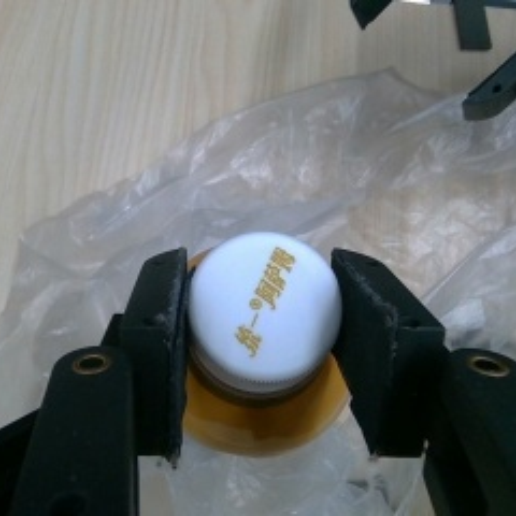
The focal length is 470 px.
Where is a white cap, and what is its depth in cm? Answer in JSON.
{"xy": [265, 308], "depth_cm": 8.8}
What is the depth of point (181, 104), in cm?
31.0
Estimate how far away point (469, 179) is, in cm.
28.2
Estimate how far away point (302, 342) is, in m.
0.087
